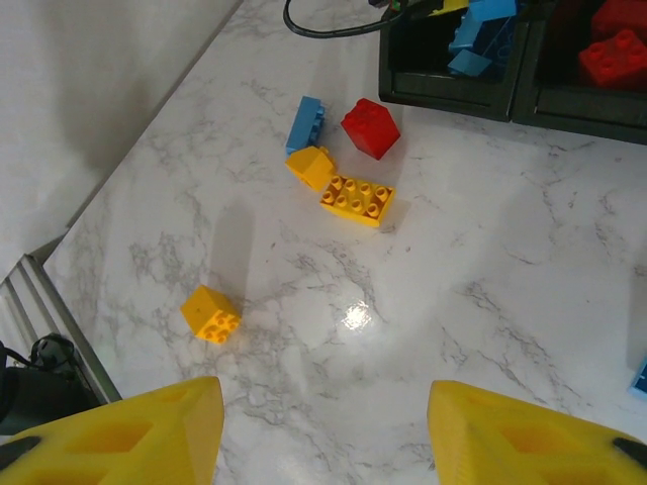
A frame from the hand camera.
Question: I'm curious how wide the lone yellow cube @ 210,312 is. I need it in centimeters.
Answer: The span of the lone yellow cube @ 210,312 from edge to edge is 5.0 cm.

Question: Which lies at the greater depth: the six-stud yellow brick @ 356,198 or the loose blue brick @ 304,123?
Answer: Between the six-stud yellow brick @ 356,198 and the loose blue brick @ 304,123, the greater distance from the camera belongs to the loose blue brick.

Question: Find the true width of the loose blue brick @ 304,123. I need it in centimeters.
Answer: For the loose blue brick @ 304,123, the width is 2.7 cm.

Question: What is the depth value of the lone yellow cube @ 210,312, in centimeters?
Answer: The distance between the lens and the lone yellow cube @ 210,312 is 34.3 cm.

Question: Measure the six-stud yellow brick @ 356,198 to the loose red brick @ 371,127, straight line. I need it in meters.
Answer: The distance of the six-stud yellow brick @ 356,198 from the loose red brick @ 371,127 is about 0.063 m.

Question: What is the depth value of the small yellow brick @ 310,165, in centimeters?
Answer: The distance from the camera to the small yellow brick @ 310,165 is 36.2 cm.

